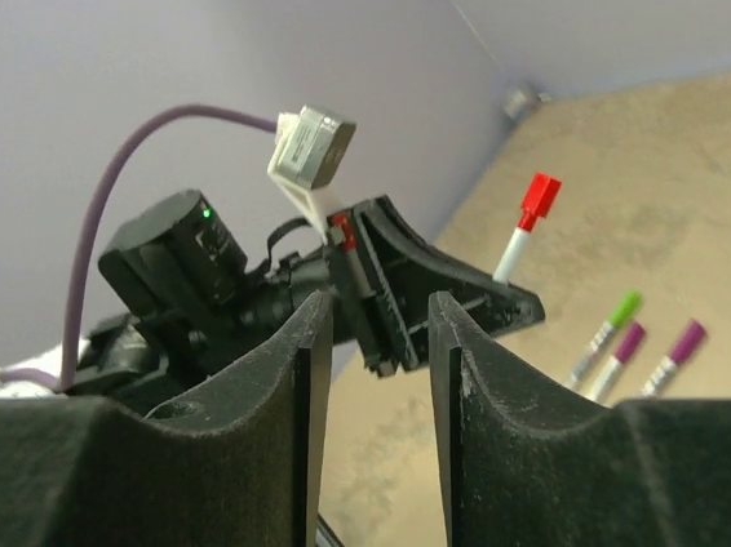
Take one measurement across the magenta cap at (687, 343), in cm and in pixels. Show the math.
Physical span ≈ 4.0 cm
Endpoints: (674, 362), (701, 324)
Span in the image = √((701 - 674)² + (362 - 324)²) = 47 px
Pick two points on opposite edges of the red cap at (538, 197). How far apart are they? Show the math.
Physical span ≈ 3.2 cm
Endpoints: (523, 229), (549, 177)
Span in the image = √((549 - 523)² + (229 - 177)²) = 58 px
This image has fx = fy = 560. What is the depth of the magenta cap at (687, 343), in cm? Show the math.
Distance = focal length × physical span / span in the image = 560 × 4.0 / 47 = 47.7 cm
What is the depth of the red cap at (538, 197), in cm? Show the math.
Distance = focal length × physical span / span in the image = 560 × 3.2 / 58 = 30.9 cm
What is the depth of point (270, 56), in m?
0.776
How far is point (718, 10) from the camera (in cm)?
64.0
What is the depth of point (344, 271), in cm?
30.8
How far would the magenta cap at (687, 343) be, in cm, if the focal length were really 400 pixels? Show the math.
Distance = focal length × physical span / span in the image = 400 × 4.0 / 47 = 34.0 cm
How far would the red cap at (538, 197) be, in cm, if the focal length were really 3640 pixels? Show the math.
Distance = focal length × physical span / span in the image = 3640 × 3.2 / 58 = 200.8 cm
